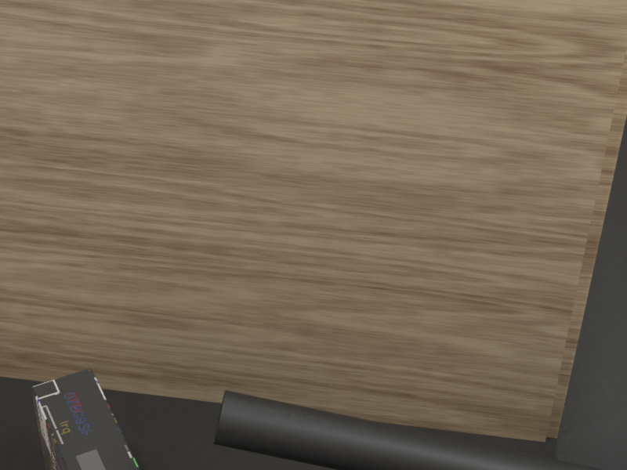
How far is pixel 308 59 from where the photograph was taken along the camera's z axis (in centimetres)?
54.1

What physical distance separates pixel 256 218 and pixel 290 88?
0.074 meters

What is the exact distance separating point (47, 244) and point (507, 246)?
212 millimetres

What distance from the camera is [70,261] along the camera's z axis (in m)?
0.635

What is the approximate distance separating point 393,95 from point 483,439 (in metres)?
0.209

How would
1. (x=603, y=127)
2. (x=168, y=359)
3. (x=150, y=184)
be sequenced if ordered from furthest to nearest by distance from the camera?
(x=168, y=359) → (x=150, y=184) → (x=603, y=127)

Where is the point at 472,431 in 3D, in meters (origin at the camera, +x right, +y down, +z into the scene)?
(0.079, 0.098, 0.674)

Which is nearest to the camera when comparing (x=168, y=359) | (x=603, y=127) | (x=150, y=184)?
(x=603, y=127)

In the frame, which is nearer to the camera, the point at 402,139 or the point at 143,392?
the point at 402,139

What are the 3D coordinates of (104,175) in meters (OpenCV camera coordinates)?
(-0.092, -0.026, 0.597)

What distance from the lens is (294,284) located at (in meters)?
0.625

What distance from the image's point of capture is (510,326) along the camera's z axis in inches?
24.52

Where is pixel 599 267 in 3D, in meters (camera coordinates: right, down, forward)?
(0.163, 0.019, 0.769)

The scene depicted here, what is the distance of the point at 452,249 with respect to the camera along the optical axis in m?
0.597

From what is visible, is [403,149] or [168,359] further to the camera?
[168,359]

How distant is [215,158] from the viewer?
58.1cm

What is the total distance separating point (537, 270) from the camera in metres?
0.598

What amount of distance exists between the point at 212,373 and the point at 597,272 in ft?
0.773

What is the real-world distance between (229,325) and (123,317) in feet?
0.172

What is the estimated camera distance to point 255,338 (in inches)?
25.68

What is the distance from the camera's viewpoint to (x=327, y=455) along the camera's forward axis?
523mm

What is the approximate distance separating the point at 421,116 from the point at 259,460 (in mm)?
205

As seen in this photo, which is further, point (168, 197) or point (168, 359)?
point (168, 359)
